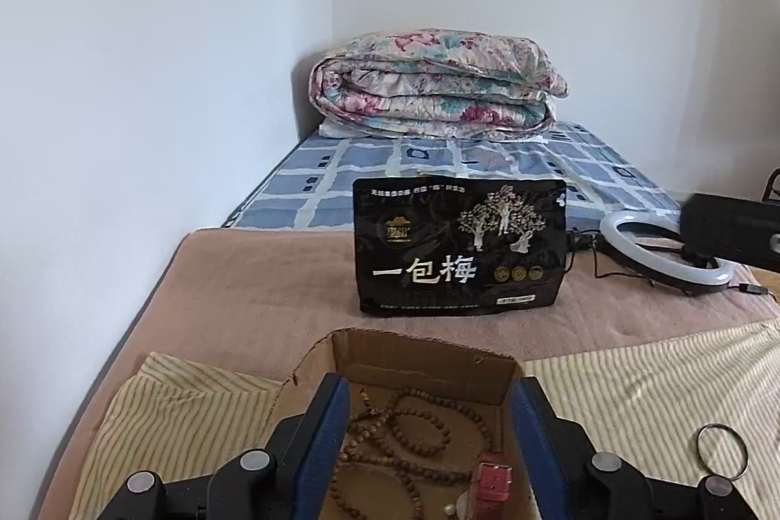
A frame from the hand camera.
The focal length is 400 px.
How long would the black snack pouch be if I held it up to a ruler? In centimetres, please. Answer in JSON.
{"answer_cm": 23.5}
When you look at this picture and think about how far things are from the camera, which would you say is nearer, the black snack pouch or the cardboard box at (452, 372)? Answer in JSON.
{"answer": "cardboard box"}
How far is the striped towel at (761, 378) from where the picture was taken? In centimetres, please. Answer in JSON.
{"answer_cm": 35.3}
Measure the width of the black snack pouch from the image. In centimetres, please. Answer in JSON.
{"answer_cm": 14.9}
